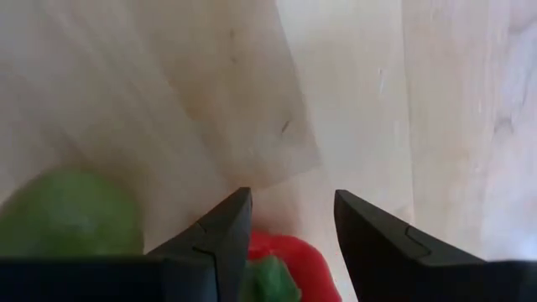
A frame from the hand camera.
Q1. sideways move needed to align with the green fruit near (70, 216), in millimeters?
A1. The off-center distance of the green fruit near (70, 216) from the gripper centerline is 78 mm left.

